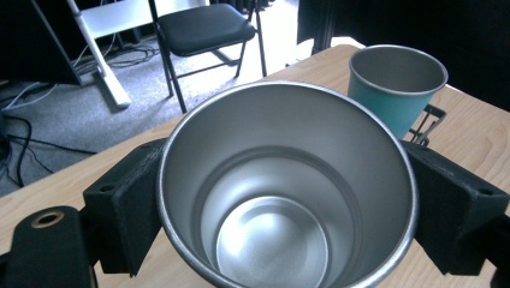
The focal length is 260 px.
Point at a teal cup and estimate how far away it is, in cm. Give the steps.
Location: (398, 76)
Edge pixels: (357, 51), (425, 105)
Size in the image = sqrt((425 - 357)^2 + (105 - 51)^2) = 87 px
Physical size: about 8.5 cm
Depth = focal length * physical size / size in the image = 260 * 8.5 / 87 = 25.4 cm
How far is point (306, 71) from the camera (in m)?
0.531
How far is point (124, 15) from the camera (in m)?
1.524
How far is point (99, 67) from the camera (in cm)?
157.2
